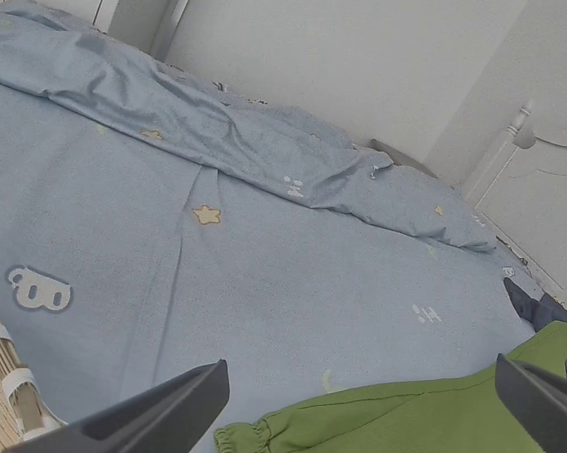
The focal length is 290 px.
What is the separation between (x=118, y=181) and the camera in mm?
317

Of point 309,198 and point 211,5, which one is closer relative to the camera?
point 309,198

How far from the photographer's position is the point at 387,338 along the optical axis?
285 mm

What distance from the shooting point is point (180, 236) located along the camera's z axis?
0.292 metres

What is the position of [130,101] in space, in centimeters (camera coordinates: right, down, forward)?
(-24.6, -18.7, 42.7)

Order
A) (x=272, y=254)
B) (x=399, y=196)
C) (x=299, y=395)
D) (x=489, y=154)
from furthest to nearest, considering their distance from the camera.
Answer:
(x=489, y=154), (x=399, y=196), (x=272, y=254), (x=299, y=395)

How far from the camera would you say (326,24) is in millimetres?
1217

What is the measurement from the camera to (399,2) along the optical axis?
1145 mm

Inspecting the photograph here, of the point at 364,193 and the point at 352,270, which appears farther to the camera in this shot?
the point at 364,193

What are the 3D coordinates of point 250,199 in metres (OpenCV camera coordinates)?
(-0.047, -0.038, 0.416)

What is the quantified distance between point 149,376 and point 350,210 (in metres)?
0.408

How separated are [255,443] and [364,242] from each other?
350 millimetres

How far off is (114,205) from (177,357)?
170 millimetres

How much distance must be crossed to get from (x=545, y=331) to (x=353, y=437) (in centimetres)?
34.1

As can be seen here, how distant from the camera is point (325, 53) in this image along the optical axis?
4.240ft

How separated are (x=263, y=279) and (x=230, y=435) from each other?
158 millimetres

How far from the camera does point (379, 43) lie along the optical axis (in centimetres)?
126.6

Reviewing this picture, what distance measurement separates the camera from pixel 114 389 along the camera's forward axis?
157mm

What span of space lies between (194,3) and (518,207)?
1.641 m

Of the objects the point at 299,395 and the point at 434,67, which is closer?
the point at 299,395

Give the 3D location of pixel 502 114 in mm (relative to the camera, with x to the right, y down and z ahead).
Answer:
(1037, -562, 1099)

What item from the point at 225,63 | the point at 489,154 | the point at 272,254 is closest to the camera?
the point at 272,254

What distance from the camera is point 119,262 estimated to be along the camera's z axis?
0.236 m
